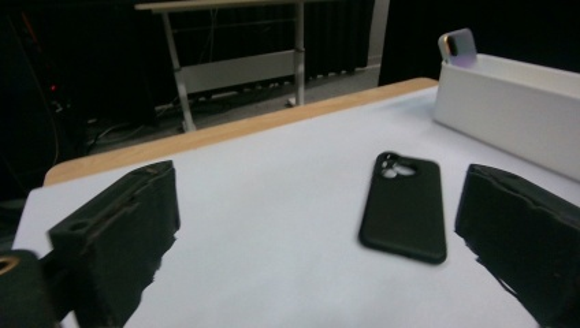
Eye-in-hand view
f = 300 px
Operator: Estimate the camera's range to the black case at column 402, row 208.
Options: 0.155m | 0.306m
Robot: 0.306m
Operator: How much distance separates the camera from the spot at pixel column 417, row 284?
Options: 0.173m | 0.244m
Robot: 0.244m
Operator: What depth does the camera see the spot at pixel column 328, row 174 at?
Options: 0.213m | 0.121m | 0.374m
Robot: 0.374m
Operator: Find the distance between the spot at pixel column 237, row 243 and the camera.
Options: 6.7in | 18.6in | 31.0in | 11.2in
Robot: 11.2in
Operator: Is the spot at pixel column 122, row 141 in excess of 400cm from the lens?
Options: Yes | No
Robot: No
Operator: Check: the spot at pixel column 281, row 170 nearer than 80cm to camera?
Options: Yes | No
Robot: Yes
